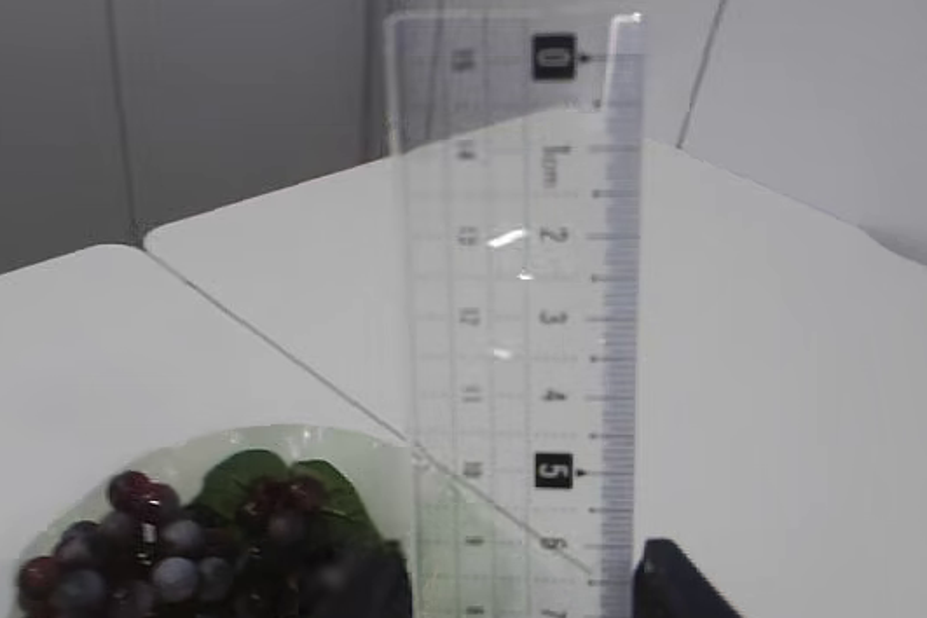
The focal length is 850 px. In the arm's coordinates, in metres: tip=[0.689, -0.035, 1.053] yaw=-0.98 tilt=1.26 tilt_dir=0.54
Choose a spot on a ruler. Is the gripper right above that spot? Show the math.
Ruler: at (519, 402)
Going straight down, the gripper lands at: (517, 565)
Gap right in the picture ≈ -0.004 m
Gap up in the picture ≈ 0.007 m
Picture right, in the arm's axes = (cos(yaw), sin(yaw)) = (cos(-0.98), sin(-0.98)) = (0.557, -0.830)
Picture up, in the arm's axes = (-sin(yaw), cos(yaw)) = (0.830, 0.557)
Move = gap right × picture right + gap up × picture up = -0.004 × (0.557, -0.830) + 0.007 × (0.830, 0.557) = (0.004, 0.007) m
New position = tip + move = (0.689, -0.035) + (0.004, 0.007) = (0.693, -0.028) m
Distance to move = √(0.004² + 0.007²) = 0.008 m
Lined up (within 0.02 m)? 0.008 < 0.02, so yes
